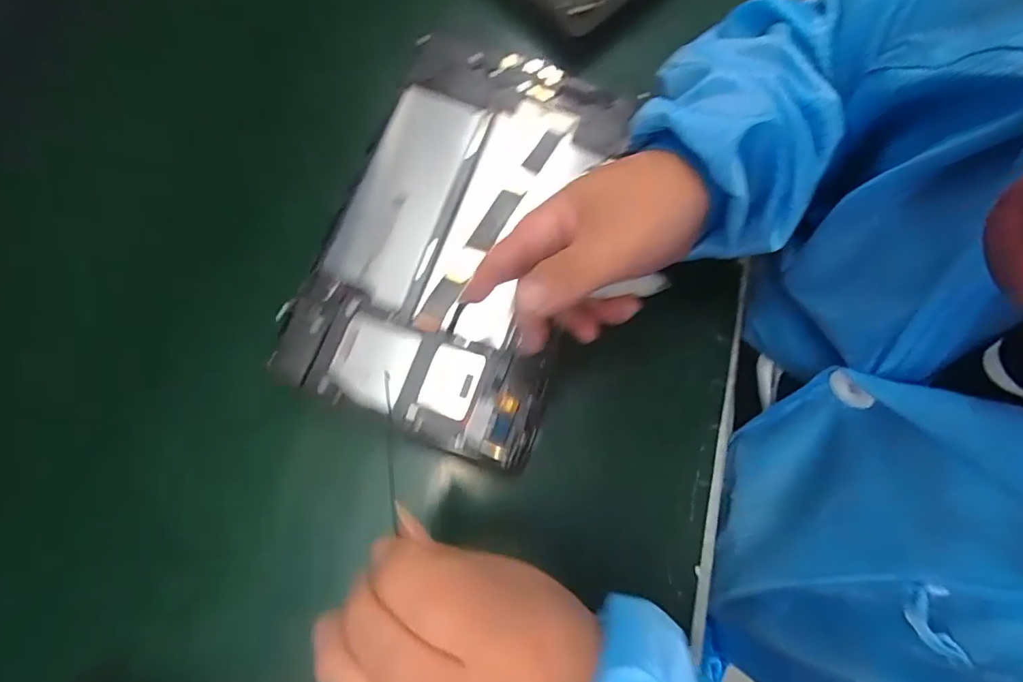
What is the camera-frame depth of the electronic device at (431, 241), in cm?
31.0
